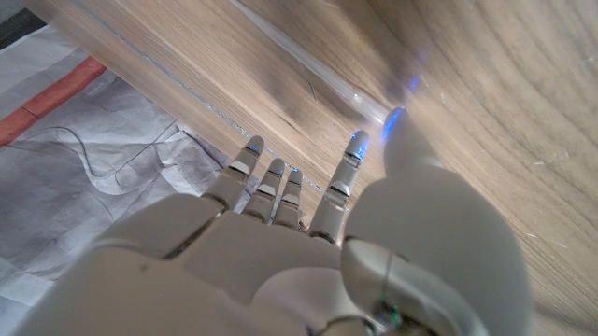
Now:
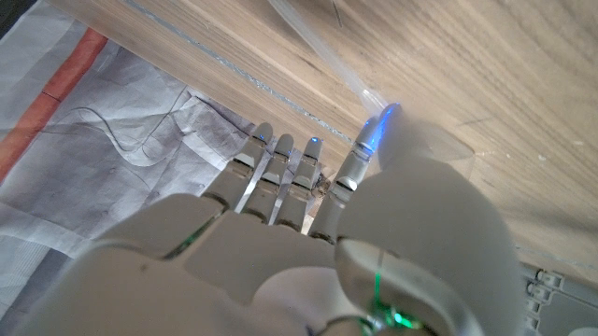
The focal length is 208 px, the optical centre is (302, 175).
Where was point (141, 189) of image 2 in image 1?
[103, 218]
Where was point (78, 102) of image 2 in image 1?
[58, 121]
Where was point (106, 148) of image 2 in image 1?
[75, 171]
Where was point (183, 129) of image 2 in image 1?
[164, 161]
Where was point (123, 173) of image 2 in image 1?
[87, 199]
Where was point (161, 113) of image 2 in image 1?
[144, 143]
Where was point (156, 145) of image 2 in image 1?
[131, 174]
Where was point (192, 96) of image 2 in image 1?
[179, 130]
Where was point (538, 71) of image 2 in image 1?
[486, 168]
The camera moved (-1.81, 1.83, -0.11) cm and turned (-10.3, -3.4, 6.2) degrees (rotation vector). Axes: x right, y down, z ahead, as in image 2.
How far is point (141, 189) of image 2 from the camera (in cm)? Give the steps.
In image 1: (103, 218)
Lens distortion: small
With the camera's turn undone = (103, 218) rotated by (10.3, 3.4, -6.2) degrees = (134, 198)
Disparity in y = 198 - 189 = 9 px, too small to triangulate
Estimated depth ~ 50.8 cm
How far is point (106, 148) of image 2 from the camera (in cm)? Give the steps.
In image 1: (75, 171)
Lens distortion: small
With the camera's turn undone = (75, 171) rotated by (10.3, 3.4, -6.2) degrees = (97, 157)
Disparity in x = 97 - 106 = -9 px, too small to triangulate
Estimated depth ~ 48.8 cm
